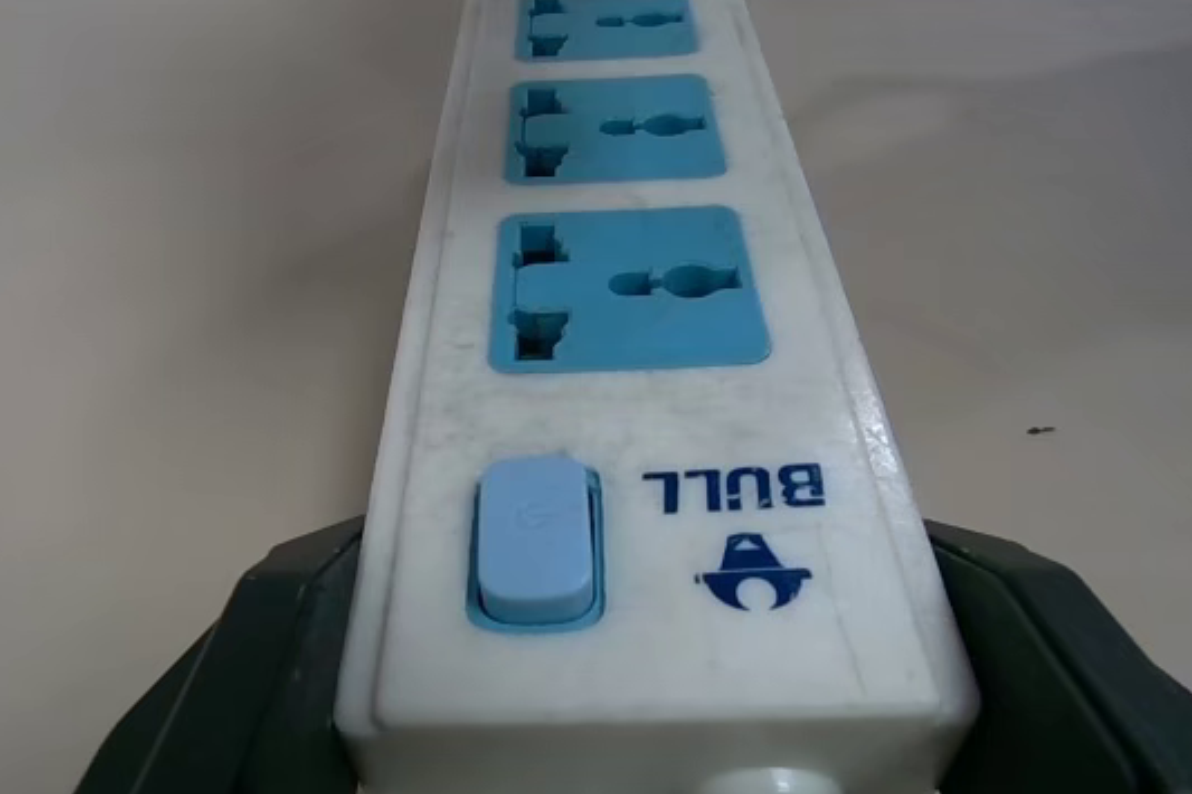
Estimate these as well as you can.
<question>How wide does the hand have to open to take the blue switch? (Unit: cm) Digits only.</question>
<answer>1.0</answer>
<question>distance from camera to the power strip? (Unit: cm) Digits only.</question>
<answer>7.6</answer>
